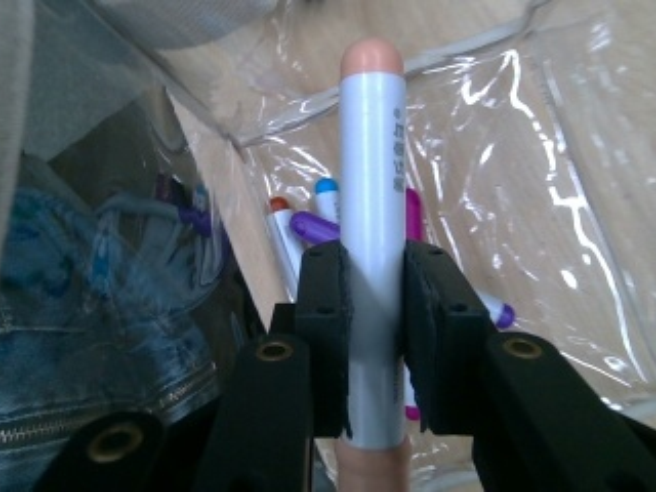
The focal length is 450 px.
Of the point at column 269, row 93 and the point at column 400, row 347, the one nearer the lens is the point at column 400, row 347.
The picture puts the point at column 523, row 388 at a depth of 62 mm.
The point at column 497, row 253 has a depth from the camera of 269 mm.
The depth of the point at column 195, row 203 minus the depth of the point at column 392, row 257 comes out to 194 mm.
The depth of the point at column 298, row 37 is 290 mm.
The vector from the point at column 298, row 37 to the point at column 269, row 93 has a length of 41 mm.
